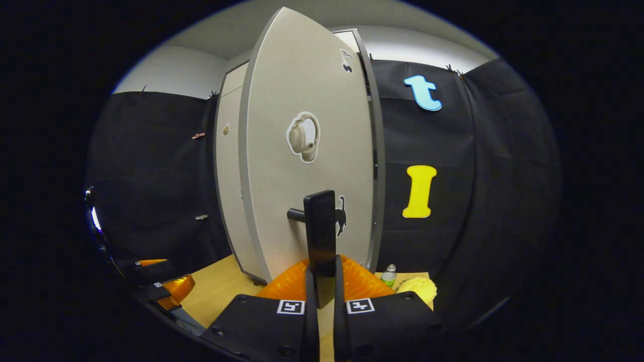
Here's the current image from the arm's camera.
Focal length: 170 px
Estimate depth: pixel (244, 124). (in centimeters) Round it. Approximately 9 centimeters
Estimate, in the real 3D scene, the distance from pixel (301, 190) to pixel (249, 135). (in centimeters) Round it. Approximately 7 centimeters
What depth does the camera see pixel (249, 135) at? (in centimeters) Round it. Approximately 9 centimeters
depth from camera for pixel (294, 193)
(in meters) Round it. Approximately 0.13 meters
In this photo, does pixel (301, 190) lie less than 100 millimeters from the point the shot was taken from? No
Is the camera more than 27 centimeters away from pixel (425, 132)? Yes
